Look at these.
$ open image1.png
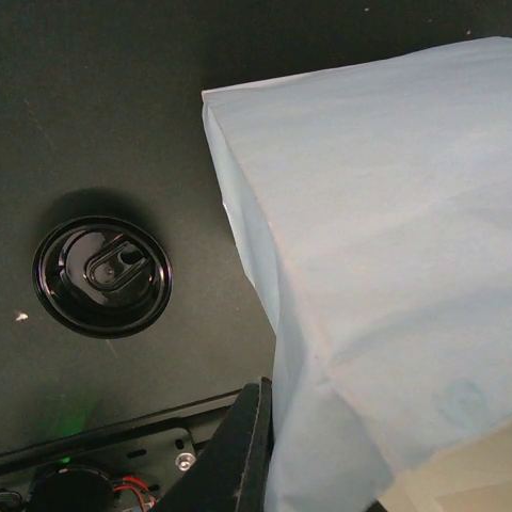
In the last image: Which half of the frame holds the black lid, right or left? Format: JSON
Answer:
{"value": "left"}
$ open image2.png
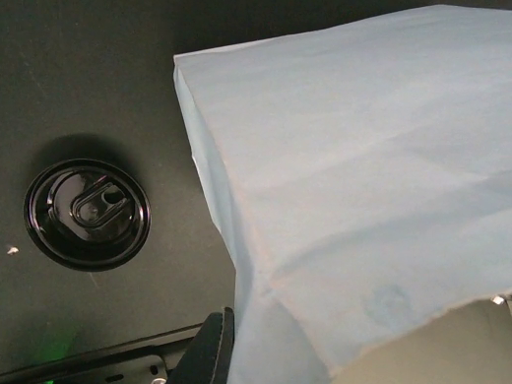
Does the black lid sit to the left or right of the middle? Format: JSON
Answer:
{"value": "left"}
